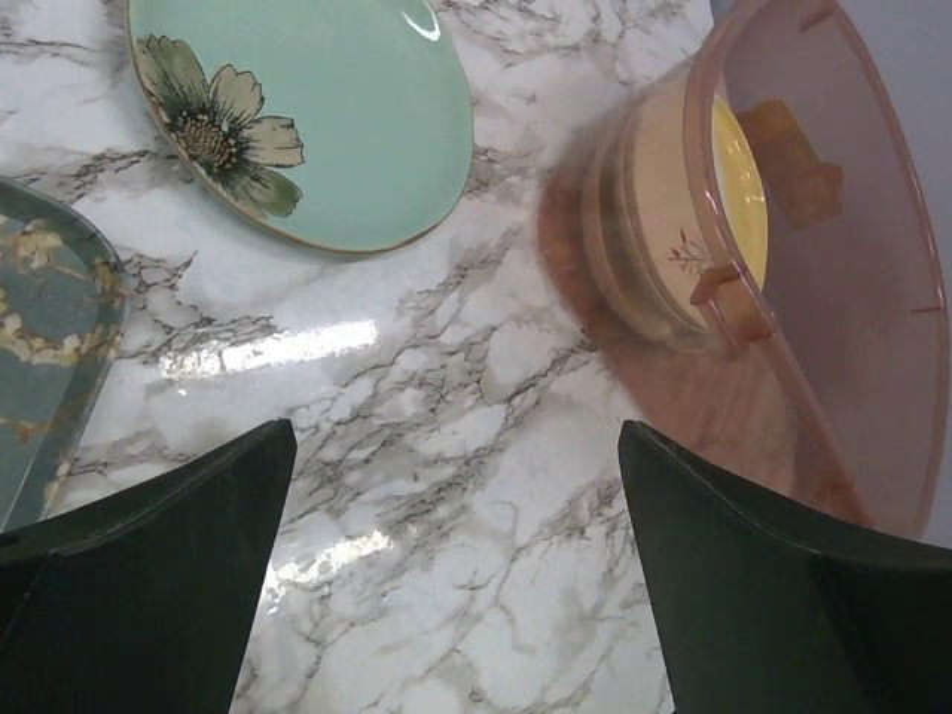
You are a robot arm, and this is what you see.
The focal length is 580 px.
Question: How far ahead, along the approach direction, is the small pale plate at pixel (322, 112) from the gripper fingers? Answer in cm. Don't use digits.
Answer: twenty-five centimetres

Question: Which way must you shift to be aligned with the small pale plate at pixel (322, 112): left or right?
Answer: left

